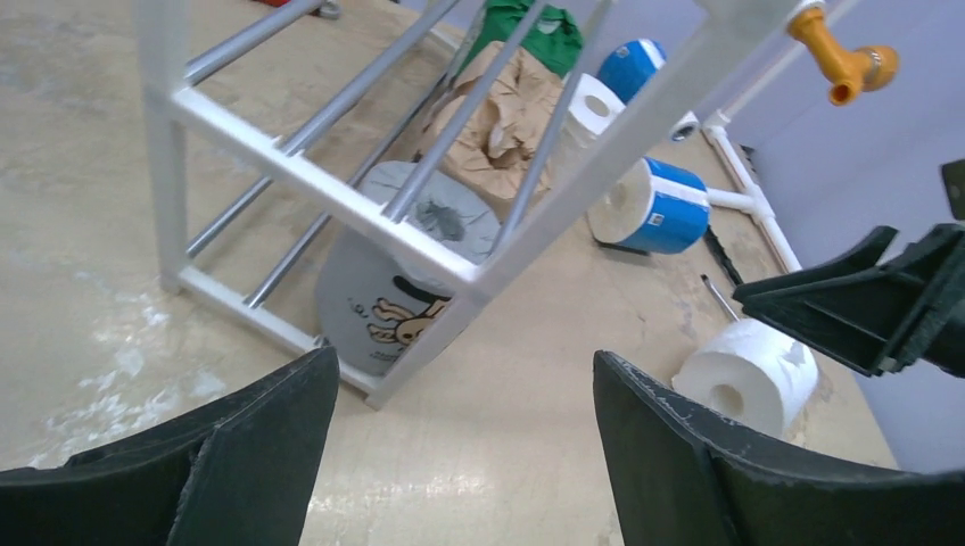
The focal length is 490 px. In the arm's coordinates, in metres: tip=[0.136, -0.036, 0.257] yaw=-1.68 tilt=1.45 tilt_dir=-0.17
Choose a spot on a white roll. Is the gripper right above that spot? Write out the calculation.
White roll: at (749, 375)
Spot straight below the gripper: (310, 495)
Offset right in the picture ~ 0.372 m
Offset up in the picture ~ 0.124 m
Picture right, in the arm's axes = (cos(yaw), sin(yaw)) = (cos(-1.68), sin(-1.68)) = (-0.109, -0.994)
Picture up, in the arm's axes = (-sin(yaw), cos(yaw)) = (0.994, -0.109)
Move = offset right * picture right + offset up * picture up = 0.372 * (-0.109, -0.994) + 0.124 * (0.994, -0.109) = (0.083, -0.383) m
Goal = tip + move = (0.136, -0.036) + (0.083, -0.383) = (0.219, -0.419) m
Length of the move = sqrt(0.083**2 + (-0.383)**2) = 0.392 m
Lined up (within 0.02 m)? 0.392 >= 0.02, so no
